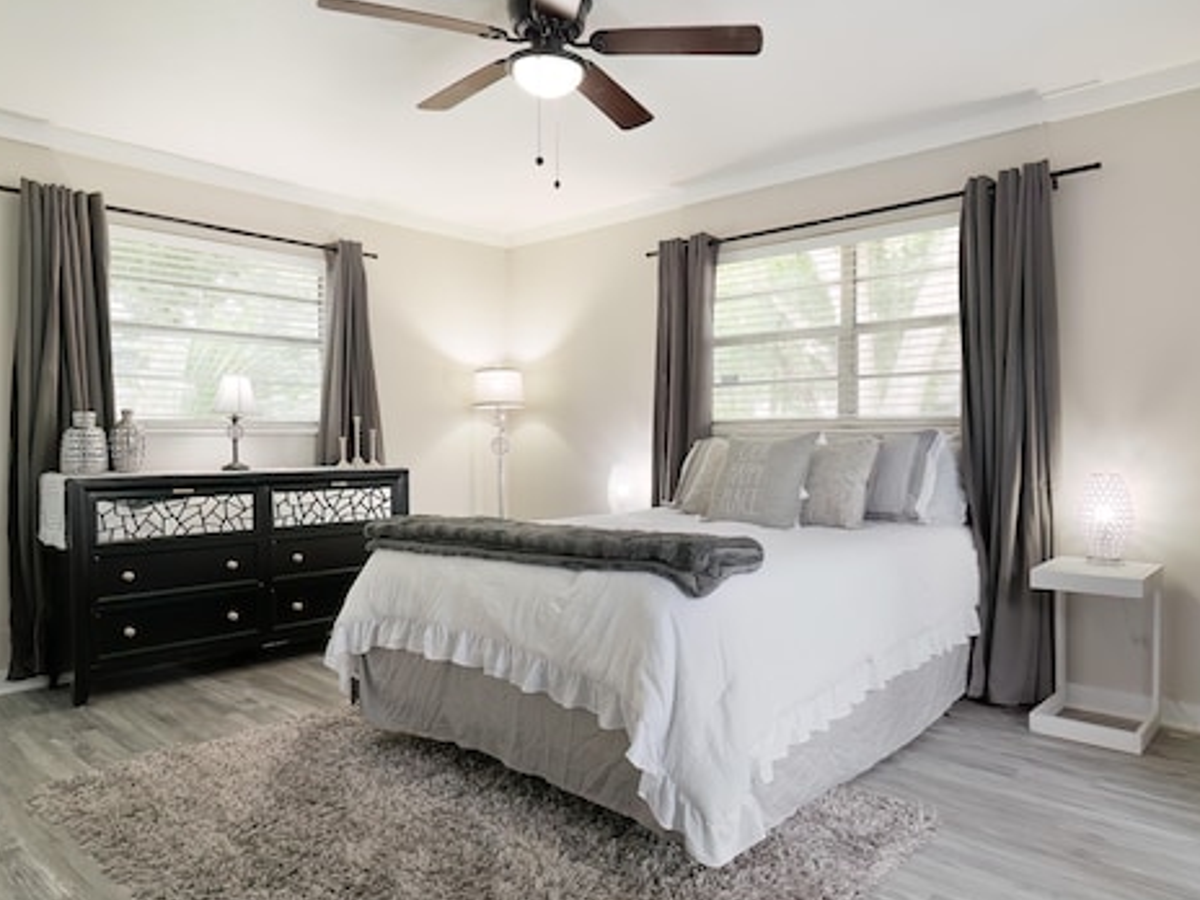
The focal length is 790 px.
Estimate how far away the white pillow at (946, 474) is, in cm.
354.7
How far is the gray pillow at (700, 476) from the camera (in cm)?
396.5
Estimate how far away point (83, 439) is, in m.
3.625
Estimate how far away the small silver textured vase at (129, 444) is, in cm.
377.1
